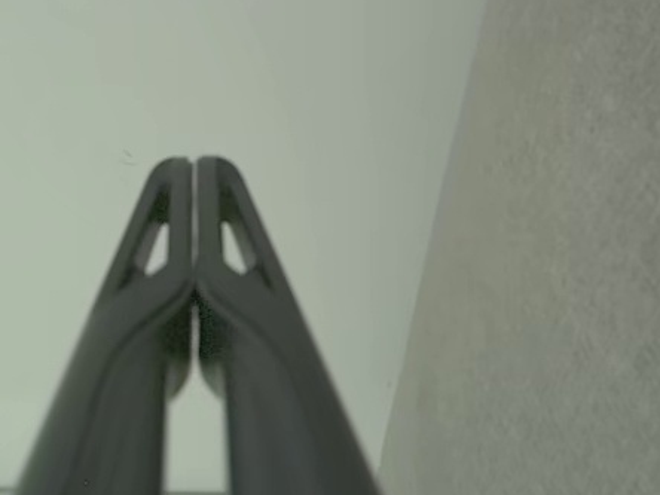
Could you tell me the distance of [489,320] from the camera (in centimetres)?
33.4

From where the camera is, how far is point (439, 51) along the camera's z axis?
57.4 cm

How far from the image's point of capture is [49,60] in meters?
0.521

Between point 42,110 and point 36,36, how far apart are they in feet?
0.217

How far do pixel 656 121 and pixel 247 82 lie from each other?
1.251ft

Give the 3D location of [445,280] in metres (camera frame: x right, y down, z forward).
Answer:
(0.057, 0.015, 0.391)

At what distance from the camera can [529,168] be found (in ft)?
0.947

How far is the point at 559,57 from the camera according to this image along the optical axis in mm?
262

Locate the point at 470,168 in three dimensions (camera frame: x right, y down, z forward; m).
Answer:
(0.064, -0.038, 0.350)

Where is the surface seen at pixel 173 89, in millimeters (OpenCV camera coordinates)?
(-121, -123, 546)

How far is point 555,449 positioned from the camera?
28.6 cm

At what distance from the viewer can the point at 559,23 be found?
0.261m

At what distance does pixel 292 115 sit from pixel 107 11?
0.170 m

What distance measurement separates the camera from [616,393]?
9.77 inches

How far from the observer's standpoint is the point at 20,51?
20.28 inches
